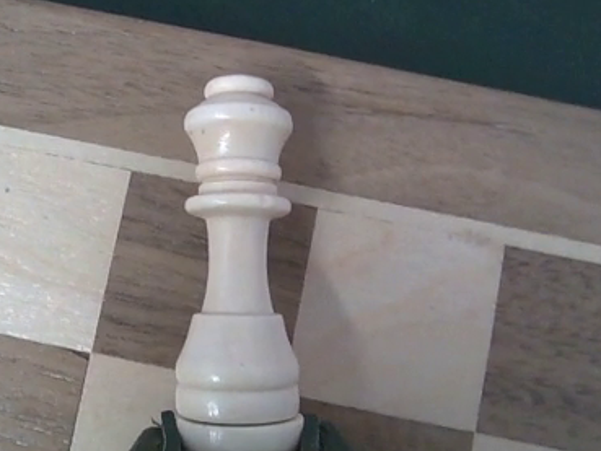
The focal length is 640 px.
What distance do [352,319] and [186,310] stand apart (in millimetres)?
26

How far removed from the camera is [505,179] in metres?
0.108

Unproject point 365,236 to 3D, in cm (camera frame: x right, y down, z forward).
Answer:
(1.0, 0.2, 10.4)

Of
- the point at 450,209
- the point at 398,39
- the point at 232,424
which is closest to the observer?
the point at 232,424

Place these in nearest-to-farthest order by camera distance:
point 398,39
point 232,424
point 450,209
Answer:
point 232,424
point 450,209
point 398,39

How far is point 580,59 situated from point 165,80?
86 millimetres

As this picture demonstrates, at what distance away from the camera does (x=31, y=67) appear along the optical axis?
0.331 ft

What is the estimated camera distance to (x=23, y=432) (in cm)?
9.4

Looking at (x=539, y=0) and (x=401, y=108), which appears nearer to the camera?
(x=401, y=108)

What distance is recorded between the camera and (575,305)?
107mm

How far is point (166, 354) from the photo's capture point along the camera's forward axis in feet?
0.322

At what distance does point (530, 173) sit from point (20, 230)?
8.3cm

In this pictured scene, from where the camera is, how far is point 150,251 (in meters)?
0.100

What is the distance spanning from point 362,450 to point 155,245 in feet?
0.149

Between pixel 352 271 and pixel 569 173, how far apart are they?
0.128 feet

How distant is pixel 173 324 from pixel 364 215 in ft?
0.115

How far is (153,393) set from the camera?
0.319ft

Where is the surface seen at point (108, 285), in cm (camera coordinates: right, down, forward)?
(-3.0, 1.0, 9.8)

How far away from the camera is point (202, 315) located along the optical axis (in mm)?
87

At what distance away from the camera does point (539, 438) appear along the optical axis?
0.339ft

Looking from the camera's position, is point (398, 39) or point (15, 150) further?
point (398, 39)

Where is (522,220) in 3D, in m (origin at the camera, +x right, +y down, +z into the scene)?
(0.035, -0.001, 0.107)
